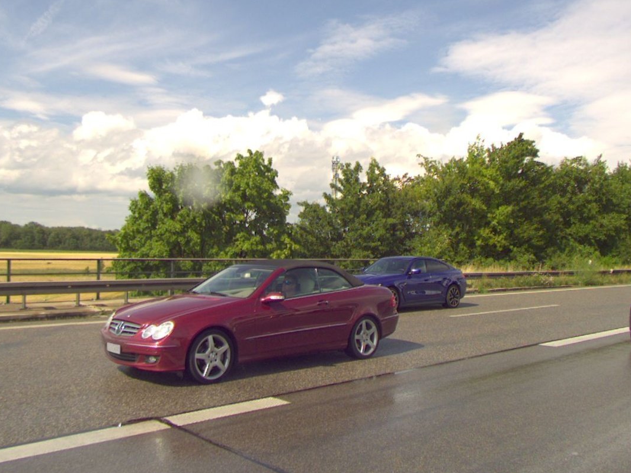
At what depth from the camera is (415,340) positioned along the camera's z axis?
10361 mm

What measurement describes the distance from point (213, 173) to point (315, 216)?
10425mm

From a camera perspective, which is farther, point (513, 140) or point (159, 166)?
point (513, 140)

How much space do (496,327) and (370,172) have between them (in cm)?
2316

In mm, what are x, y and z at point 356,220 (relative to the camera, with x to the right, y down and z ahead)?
(2186, -823, 31914)

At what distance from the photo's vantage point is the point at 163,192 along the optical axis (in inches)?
969

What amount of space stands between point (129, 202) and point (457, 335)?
17.8 metres

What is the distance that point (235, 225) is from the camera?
25739 millimetres

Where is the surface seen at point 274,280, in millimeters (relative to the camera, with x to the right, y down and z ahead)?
(-541, 552, 7516)

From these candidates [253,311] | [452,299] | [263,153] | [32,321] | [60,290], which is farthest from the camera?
[263,153]

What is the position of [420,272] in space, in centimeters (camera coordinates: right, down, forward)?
(279, 92, 1611)

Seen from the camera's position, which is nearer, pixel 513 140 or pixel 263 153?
pixel 263 153

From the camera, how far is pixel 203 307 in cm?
681

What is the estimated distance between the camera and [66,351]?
8.20 m

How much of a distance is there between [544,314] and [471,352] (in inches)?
283

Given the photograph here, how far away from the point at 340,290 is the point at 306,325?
0.82 meters

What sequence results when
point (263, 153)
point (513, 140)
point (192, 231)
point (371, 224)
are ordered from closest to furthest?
point (192, 231) < point (263, 153) < point (371, 224) < point (513, 140)

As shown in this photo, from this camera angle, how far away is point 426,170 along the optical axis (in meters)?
36.9

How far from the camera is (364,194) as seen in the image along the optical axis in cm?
3323

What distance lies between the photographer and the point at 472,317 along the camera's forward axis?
46.8 feet

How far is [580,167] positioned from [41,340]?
4640 cm

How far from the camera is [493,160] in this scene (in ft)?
127

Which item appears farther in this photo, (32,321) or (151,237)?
(151,237)
